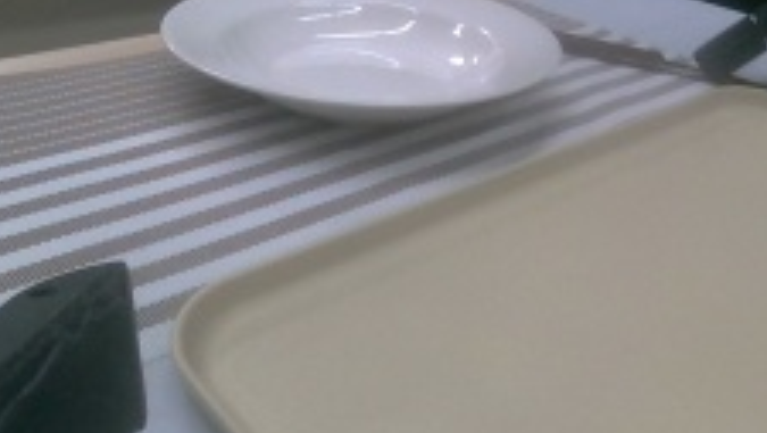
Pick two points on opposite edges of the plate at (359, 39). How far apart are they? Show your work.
Physical size ≈ 20.5 cm
Edge pixels: (168, 47), (560, 47)
Size in the image = 560 - 168 = 392 px
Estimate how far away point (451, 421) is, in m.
0.213
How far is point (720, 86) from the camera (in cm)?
47.2
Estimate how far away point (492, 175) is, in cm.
31.7
